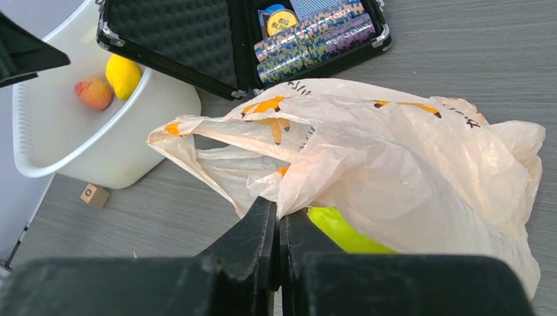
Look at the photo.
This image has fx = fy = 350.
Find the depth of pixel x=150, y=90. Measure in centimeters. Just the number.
47.1
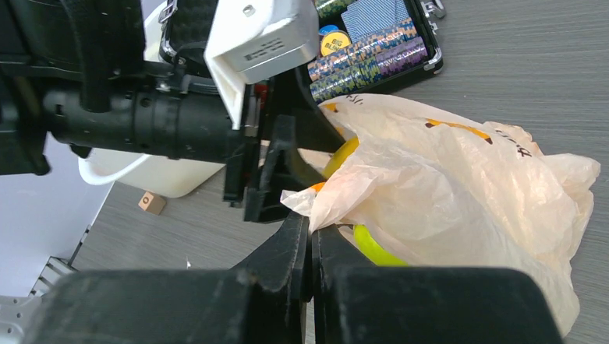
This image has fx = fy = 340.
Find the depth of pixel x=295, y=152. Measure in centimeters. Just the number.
19.9
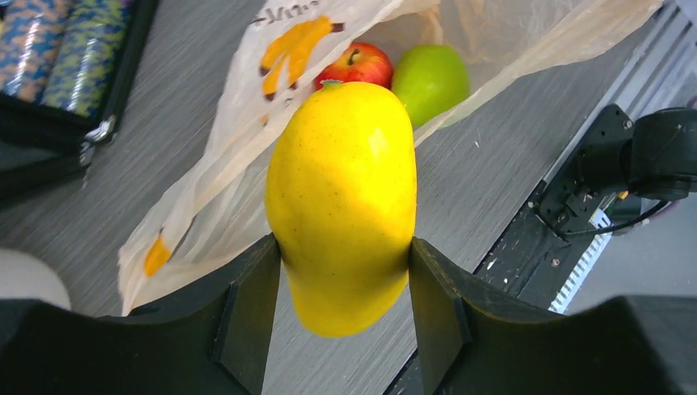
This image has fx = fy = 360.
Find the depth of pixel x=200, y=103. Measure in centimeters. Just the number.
36.0
